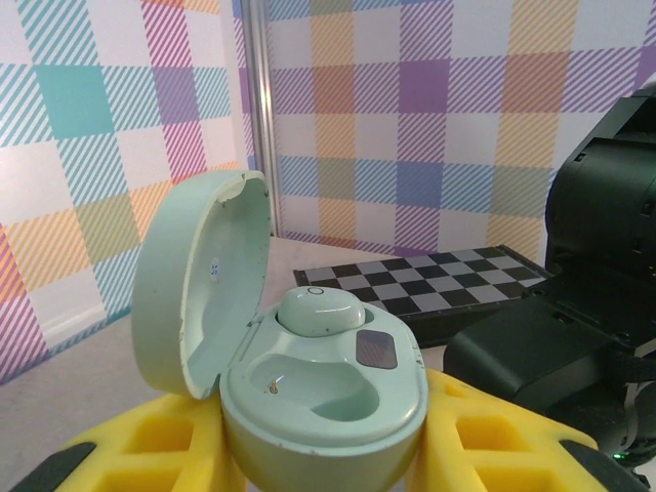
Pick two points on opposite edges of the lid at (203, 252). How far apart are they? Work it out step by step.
Physical size ≈ 4.0 cm
Opposite edges: (176, 393), (220, 171)
Apparent size = √((220 - 176)² + (393 - 171)²) = 226 px
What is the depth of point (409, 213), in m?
0.802
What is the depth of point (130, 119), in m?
0.599
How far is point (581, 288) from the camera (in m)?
0.178
